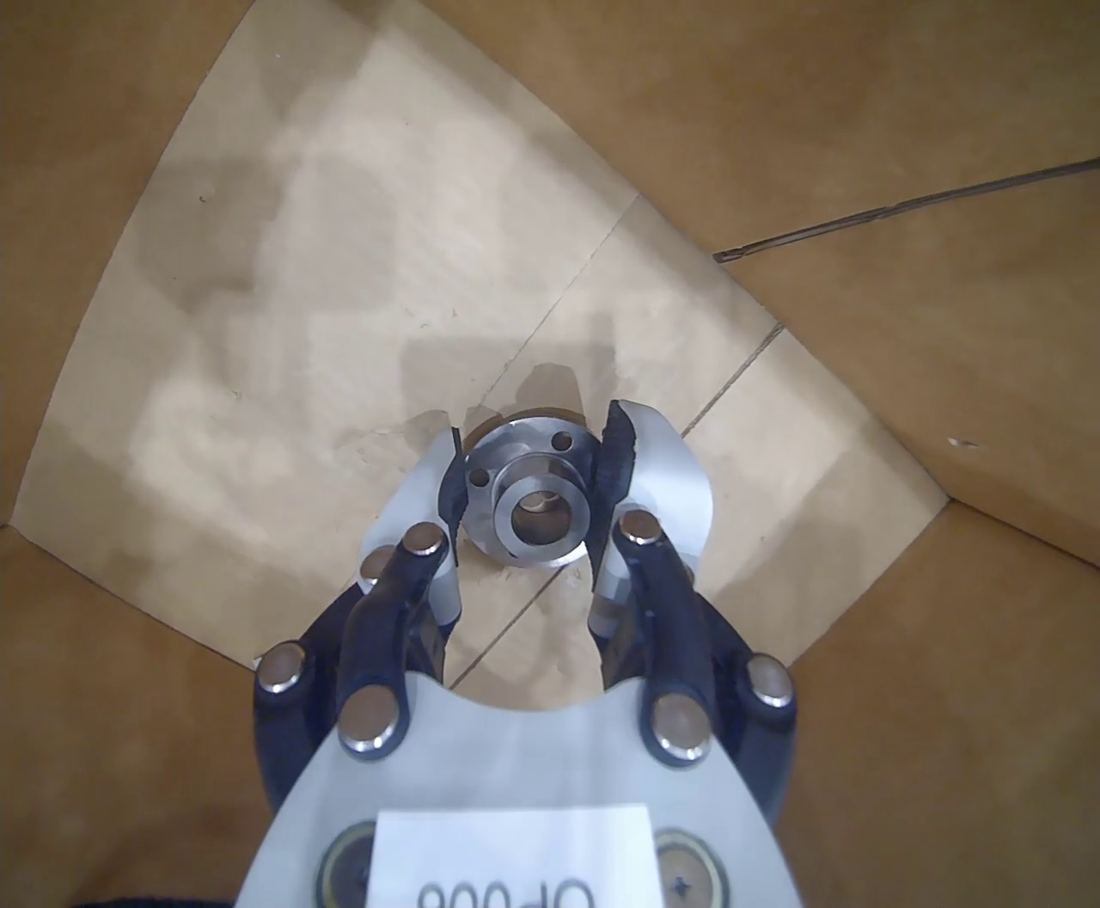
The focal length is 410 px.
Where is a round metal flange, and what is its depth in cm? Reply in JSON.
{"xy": [528, 464], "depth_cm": 12.2}
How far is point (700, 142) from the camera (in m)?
0.079
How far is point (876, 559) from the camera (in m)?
0.157
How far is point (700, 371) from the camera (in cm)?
13.1
